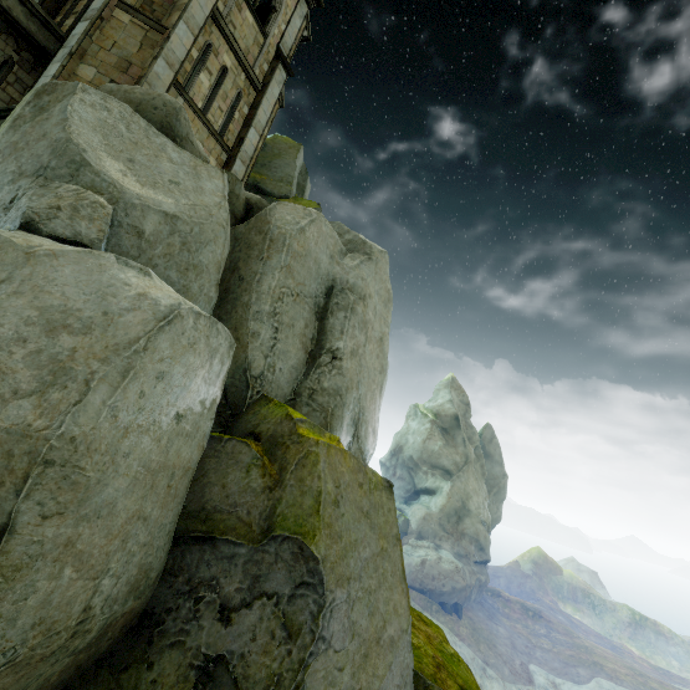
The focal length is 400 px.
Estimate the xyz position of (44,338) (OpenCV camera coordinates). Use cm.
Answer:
(-359, -9, 490)

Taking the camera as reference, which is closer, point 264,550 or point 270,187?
point 264,550

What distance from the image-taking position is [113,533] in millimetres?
5377

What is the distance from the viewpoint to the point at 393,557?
9.01 m

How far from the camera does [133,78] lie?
11958 mm

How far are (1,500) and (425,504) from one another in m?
54.3

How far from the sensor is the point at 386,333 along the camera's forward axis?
16845 millimetres

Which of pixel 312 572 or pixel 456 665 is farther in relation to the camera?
pixel 456 665

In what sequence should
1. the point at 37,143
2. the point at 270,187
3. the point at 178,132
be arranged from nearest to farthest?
the point at 37,143
the point at 178,132
the point at 270,187

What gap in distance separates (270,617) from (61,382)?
5.14 metres

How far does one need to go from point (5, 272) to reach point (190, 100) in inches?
448

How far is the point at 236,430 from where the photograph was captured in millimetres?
9878

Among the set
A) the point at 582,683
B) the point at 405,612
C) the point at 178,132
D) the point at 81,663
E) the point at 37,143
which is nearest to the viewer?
the point at 81,663

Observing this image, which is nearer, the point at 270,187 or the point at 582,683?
the point at 270,187

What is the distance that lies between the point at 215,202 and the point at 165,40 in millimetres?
6792

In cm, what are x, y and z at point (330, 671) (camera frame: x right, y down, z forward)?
(-23, 544, 689)

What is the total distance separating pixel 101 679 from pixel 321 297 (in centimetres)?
1003

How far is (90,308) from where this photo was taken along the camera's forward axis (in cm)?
531

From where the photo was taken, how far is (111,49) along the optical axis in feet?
38.8

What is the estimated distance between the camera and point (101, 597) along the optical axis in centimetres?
547

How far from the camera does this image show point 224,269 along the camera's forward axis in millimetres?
11659

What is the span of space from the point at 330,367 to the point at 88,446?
847cm

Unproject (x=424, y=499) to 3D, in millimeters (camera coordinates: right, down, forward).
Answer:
(10800, 20609, 54025)
